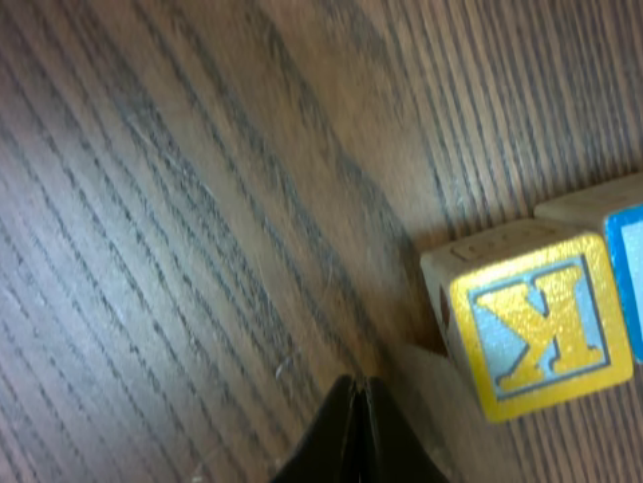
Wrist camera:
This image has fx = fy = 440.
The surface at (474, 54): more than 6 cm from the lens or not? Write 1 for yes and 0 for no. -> 1
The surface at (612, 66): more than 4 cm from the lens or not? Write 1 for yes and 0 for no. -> 1
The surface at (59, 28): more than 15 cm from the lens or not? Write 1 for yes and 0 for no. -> 0
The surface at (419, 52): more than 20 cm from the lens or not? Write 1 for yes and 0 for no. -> 0
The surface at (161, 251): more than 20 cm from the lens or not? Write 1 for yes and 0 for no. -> 0
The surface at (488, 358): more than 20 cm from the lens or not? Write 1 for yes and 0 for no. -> 0
